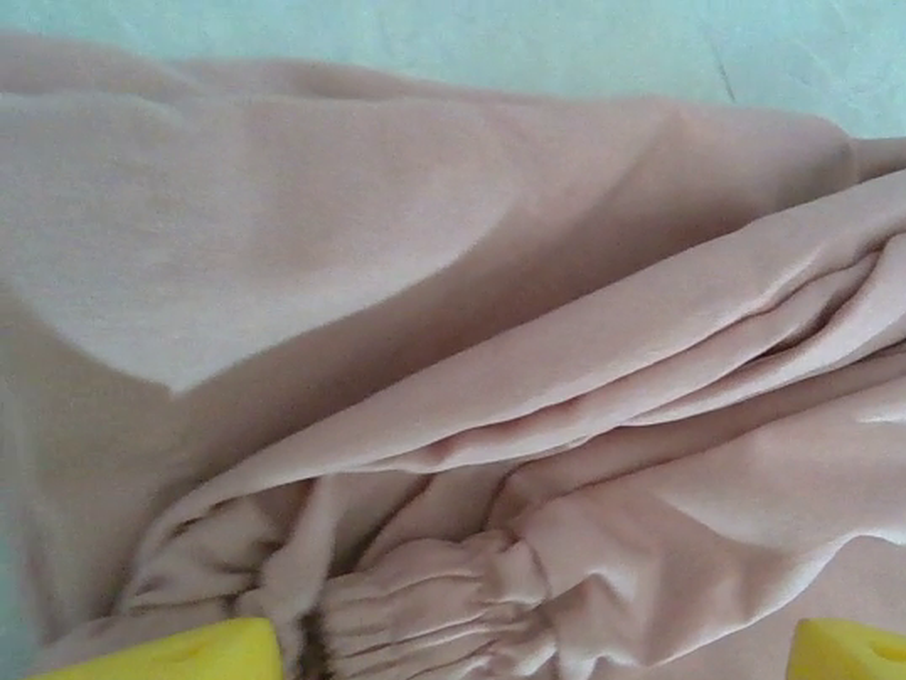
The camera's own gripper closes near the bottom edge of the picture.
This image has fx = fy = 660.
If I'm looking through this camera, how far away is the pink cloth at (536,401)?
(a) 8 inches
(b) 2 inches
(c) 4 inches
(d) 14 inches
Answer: c
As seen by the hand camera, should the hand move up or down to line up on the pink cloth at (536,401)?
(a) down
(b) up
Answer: b
